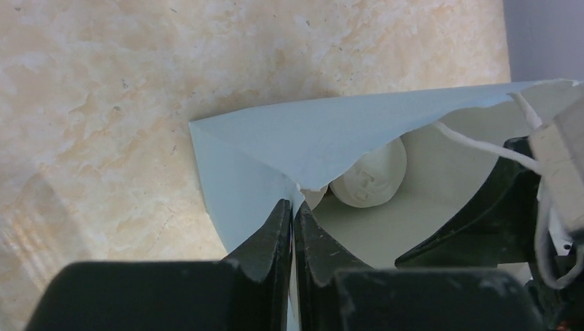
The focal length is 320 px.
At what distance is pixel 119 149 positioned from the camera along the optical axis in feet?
1.071

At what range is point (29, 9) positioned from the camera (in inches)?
10.85

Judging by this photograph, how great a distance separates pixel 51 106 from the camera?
295 mm

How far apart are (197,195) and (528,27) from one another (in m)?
0.659

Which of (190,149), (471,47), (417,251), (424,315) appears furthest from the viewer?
(471,47)

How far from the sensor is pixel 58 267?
32.2 cm

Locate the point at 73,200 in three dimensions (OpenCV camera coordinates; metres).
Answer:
(-0.222, 0.036, 0.317)

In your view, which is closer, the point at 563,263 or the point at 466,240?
the point at 563,263

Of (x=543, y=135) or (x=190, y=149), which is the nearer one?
(x=543, y=135)

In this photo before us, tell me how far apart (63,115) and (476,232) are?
1.172 feet

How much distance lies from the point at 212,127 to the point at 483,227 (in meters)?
0.230

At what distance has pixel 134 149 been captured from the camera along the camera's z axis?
333mm

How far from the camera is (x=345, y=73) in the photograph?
42.7cm

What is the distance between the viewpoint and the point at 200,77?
34.8 cm

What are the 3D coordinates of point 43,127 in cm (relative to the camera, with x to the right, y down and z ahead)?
(-23.6, -3.6, 29.5)

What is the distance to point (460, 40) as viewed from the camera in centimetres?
50.9

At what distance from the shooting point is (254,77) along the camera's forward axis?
374mm

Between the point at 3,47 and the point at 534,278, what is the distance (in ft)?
1.417

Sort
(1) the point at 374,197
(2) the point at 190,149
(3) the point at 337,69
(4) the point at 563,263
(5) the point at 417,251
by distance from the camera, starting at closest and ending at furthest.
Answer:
(4) the point at 563,263, (5) the point at 417,251, (1) the point at 374,197, (2) the point at 190,149, (3) the point at 337,69

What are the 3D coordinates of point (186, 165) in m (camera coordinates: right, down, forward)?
(-0.121, 0.000, 0.359)

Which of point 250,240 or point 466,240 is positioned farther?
point 466,240

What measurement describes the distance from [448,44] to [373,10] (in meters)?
0.156

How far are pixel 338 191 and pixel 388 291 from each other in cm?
28.2
